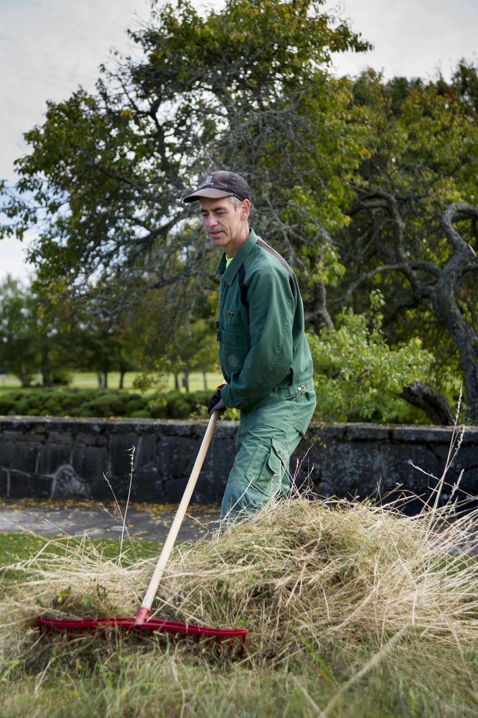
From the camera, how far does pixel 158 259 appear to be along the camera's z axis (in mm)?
7363

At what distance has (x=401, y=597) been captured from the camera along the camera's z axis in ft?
7.72

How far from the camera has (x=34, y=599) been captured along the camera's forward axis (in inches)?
89.4

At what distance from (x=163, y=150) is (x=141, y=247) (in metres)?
1.24

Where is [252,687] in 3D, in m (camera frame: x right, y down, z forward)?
(0.04, 1.02, 1.95)

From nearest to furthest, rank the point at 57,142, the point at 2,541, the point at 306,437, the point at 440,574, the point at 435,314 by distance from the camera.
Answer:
the point at 440,574, the point at 2,541, the point at 306,437, the point at 57,142, the point at 435,314

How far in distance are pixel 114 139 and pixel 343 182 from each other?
9.20ft

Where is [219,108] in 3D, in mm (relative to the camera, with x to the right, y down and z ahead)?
(-234, -2973, 7465)

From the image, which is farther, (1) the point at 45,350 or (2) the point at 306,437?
(1) the point at 45,350

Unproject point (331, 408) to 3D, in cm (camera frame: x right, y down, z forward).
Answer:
(86, 46, 582)

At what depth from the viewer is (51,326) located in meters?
8.55

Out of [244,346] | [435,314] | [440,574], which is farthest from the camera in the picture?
[435,314]

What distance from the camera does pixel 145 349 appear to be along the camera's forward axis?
28.2ft

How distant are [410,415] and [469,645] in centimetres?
747

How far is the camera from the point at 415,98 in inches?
393

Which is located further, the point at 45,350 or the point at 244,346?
the point at 45,350

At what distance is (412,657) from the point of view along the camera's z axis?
213 cm

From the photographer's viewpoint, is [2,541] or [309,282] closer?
[2,541]

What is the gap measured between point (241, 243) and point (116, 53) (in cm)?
573

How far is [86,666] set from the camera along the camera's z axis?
210 centimetres

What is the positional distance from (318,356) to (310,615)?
3.52 meters

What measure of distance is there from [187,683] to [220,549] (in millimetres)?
603

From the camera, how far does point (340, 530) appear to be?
8.21ft
